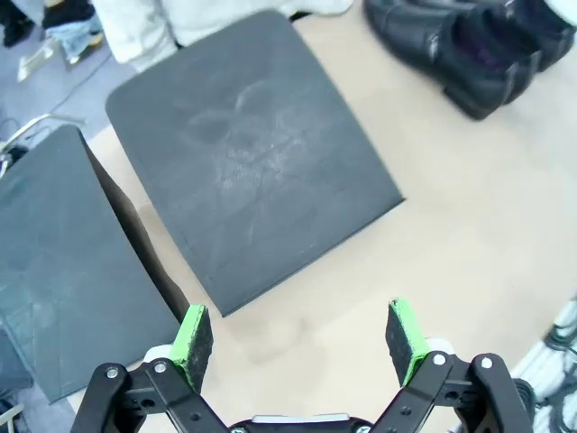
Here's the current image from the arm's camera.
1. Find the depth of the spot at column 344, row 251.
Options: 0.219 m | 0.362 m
0.362 m
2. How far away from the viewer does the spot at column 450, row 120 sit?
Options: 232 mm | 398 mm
398 mm
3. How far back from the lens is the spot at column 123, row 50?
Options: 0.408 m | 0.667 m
0.408 m
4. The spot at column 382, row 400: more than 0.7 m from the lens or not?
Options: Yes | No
No
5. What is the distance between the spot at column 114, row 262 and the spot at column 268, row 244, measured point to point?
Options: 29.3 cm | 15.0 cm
15.0 cm
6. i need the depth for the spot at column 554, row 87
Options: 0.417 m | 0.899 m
0.417 m
